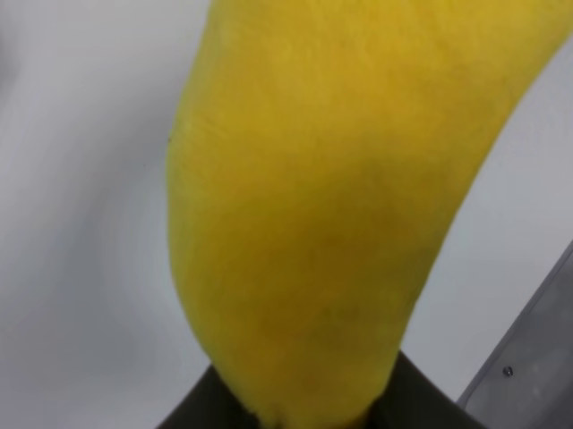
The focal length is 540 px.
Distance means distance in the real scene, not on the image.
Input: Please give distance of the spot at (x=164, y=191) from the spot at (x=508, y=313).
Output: 20.8 cm
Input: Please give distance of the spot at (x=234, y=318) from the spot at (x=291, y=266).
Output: 1.2 cm
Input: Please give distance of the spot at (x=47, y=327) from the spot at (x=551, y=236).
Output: 28.8 cm
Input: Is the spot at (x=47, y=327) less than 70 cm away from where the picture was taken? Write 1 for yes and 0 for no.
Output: 1
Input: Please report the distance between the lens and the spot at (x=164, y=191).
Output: 29.7 cm
